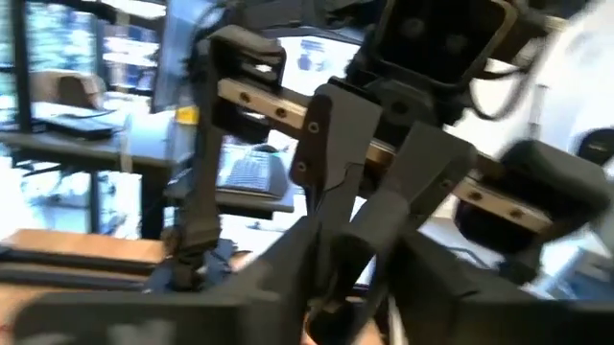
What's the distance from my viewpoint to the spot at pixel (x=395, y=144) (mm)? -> 148
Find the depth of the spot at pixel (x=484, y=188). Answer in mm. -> 150
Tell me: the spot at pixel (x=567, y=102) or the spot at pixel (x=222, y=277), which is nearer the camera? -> spot at pixel (x=222, y=277)
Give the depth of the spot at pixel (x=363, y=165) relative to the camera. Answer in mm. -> 125
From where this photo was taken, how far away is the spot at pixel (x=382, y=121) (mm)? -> 148
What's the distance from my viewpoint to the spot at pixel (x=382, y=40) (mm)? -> 143
